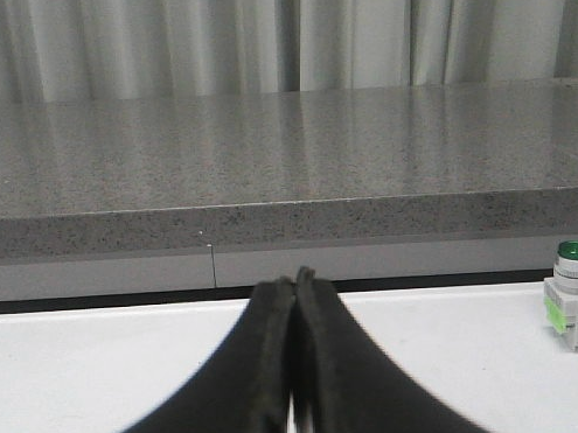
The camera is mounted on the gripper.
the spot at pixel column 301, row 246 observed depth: 53.4 centimeters
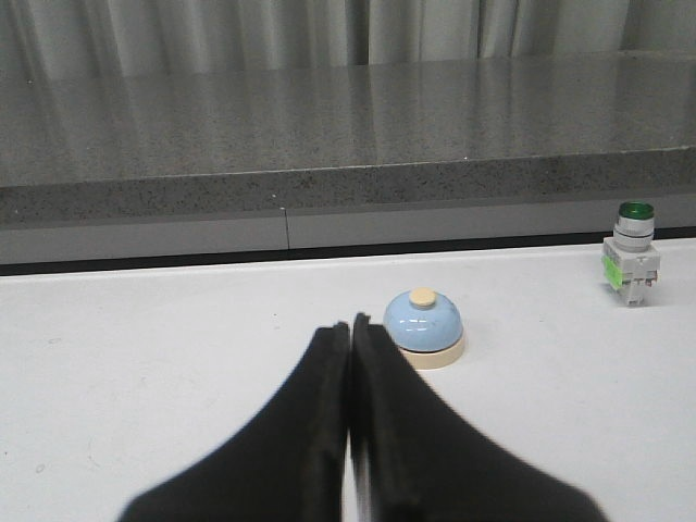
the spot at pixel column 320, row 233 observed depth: 54.0 centimeters
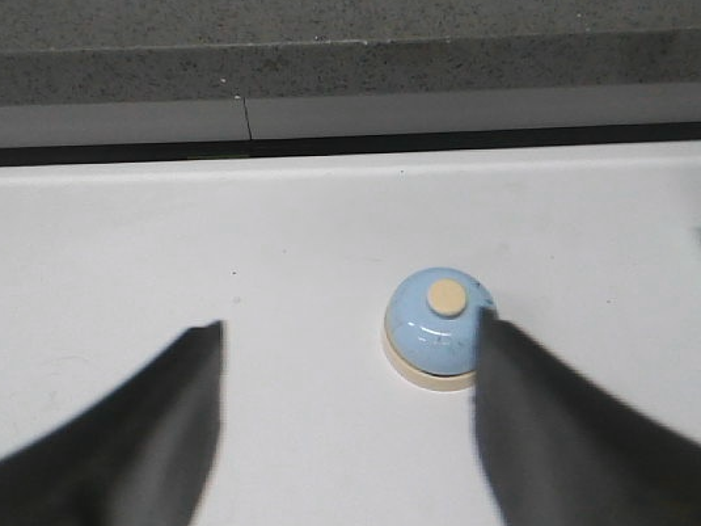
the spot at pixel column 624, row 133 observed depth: 45.0 centimeters
